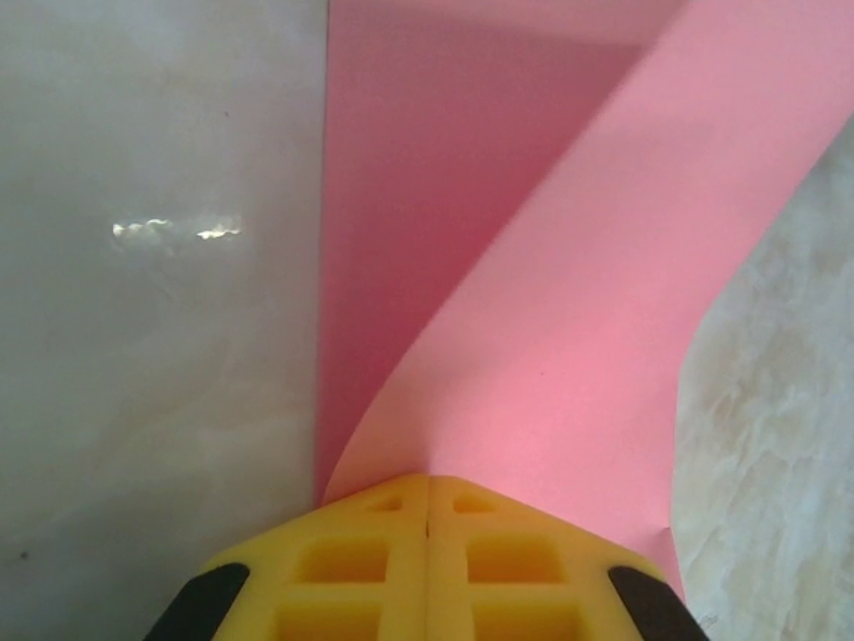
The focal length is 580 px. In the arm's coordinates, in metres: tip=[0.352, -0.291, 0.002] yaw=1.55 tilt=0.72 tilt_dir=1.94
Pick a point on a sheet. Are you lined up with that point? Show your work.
Sheet: pixel (596, 318)
Spot straight below the gripper: (427, 504)
Offset right in the image ~ 0.027 m
Offset up in the image ~ 0.029 m
Image right, in the arm's axes = (cos(yaw), sin(yaw)) = (cos(1.55), sin(1.55)) = (0.021, 1.000)
Image up, in the arm's axes = (-sin(yaw), cos(yaw)) = (-1.000, 0.021)
Move = offset right * image right + offset up * image up = 0.027 * (0.021, 1.000) + 0.029 * (-1.000, 0.021) = (-0.028, 0.028) m
New position = tip + move = (0.352, -0.291) + (-0.028, 0.028) = (0.324, -0.263) m
Length of the move = sqrt((-0.028)**2 + 0.028**2) = 0.040 m
Lined up (within 0.02 m)? 0.040 >= 0.02, so no
